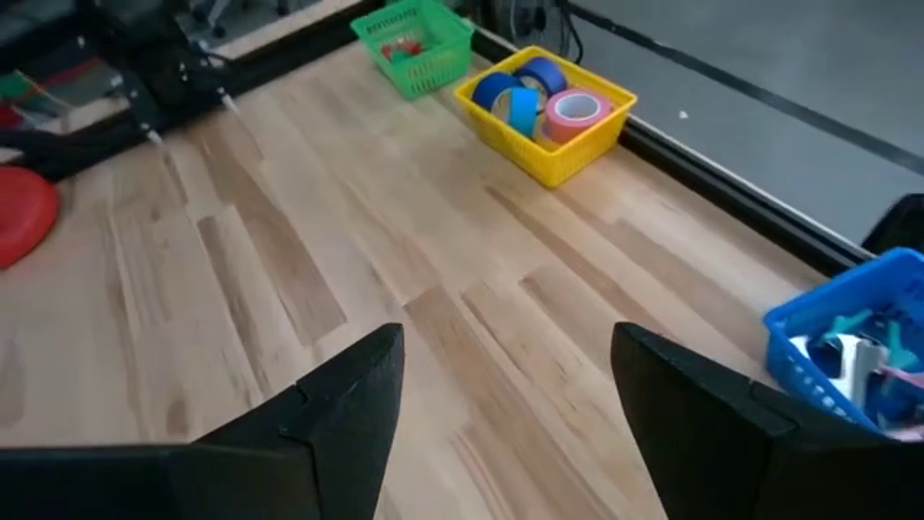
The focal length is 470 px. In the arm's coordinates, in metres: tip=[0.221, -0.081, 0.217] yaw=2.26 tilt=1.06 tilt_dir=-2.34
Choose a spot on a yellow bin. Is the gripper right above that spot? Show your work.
Yellow bin: pixel (556, 156)
Going straight down, the gripper lands: below the image
Error right in the image ≈ 0.030 m
Error up in the image ≈ 0.273 m
Image right, in the arm's axes = (cos(yaw), sin(yaw)) = (cos(2.26), sin(2.26)) = (-0.636, 0.772)
Image up, in the arm's axes = (-sin(yaw), cos(yaw)) = (-0.772, -0.636)
Move = error right × image right + error up × image up = 0.030 × (-0.636, 0.772) + 0.273 × (-0.772, -0.636) = (-0.230, -0.150) m
Target = tip + move = (0.221, -0.081) + (-0.230, -0.150) = (-0.009, -0.231) m
Length of the move = √((-0.230)² + (-0.150)²) = 0.275 m
Lined up (within 0.02 m)? 0.275 ≥ 0.02, so no
